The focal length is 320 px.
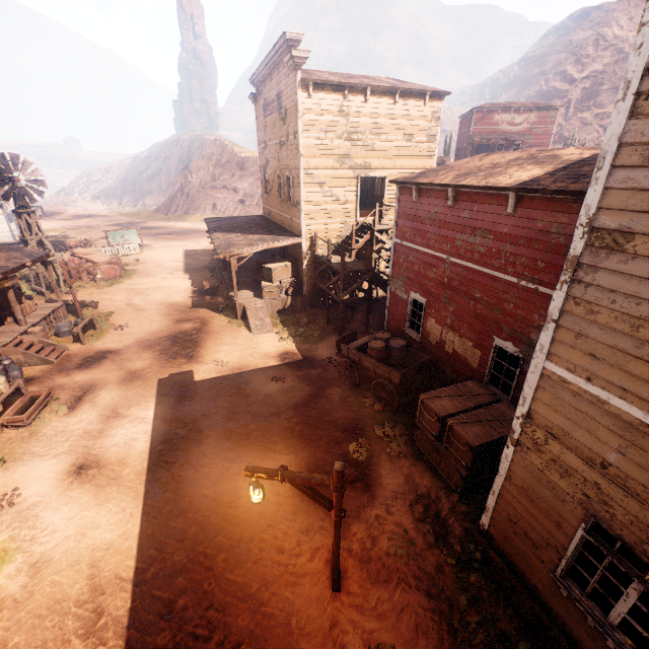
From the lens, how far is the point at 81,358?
14344mm

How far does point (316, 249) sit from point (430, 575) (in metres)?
14.5

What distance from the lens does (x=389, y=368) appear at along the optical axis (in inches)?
419

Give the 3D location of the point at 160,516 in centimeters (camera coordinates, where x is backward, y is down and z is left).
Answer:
(-783, 464, 395)

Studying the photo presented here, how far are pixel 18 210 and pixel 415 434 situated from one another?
81.9 feet

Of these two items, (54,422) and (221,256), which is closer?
(54,422)

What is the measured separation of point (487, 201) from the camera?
8.54 m

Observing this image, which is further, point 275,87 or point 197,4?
point 197,4

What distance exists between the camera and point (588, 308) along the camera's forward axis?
158 inches

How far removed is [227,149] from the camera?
60.5 m

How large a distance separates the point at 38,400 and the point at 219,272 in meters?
16.6

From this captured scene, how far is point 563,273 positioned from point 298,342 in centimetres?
1227

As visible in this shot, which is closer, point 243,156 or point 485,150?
point 485,150

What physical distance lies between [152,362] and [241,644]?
1099 centimetres

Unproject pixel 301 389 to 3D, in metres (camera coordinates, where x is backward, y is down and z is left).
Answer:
(-12.30, 2.48, 0.86)

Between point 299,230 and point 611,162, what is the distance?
49.6 ft

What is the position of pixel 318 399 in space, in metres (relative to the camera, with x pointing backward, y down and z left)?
(-11.81, 2.71, 0.20)

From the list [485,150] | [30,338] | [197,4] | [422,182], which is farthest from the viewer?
[197,4]

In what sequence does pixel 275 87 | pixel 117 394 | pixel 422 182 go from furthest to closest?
pixel 275 87 → pixel 117 394 → pixel 422 182

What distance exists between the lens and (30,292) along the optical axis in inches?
855

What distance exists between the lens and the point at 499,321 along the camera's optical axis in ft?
28.8

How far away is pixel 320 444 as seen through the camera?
9.87 meters

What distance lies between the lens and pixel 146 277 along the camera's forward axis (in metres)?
25.1
